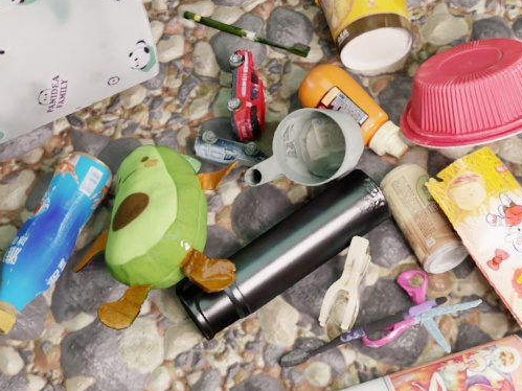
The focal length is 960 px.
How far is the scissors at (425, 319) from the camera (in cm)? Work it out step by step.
Edge pixels: (418, 269), (374, 347)
True size across the view ≈ 9.3 cm
Size in pixels = √((418 − 374)² + (347 − 269)²) = 90 px
Depth = focal length × true size ÷ size in pixels = 960 × 9.3 ÷ 90 = 99.2 cm
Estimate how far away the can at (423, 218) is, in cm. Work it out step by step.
Edge pixels: (396, 166), (447, 270)
True size across the view ≈ 12.8 cm
Size in pixels = √((447 − 396)² + (270 − 166)²) = 116 px
Depth = focal length × true size ÷ size in pixels = 960 × 12.8 ÷ 116 = 105.9 cm
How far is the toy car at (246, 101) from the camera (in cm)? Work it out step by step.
Edge pixels: (245, 50), (245, 142)
True size across the view ≈ 11.4 cm
Size in pixels = 142 − 50 = 92 px
Depth = focal length × true size ÷ size in pixels = 960 × 11.4 ÷ 92 = 119.0 cm
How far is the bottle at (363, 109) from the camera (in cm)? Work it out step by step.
Edge pixels: (304, 78), (408, 145)
True size across the view ≈ 14.9 cm
Size in pixels = √((408 − 304)² + (145 − 78)²) = 124 px
Depth = focal length × true size ÷ size in pixels = 960 × 14.9 ÷ 124 = 115.4 cm
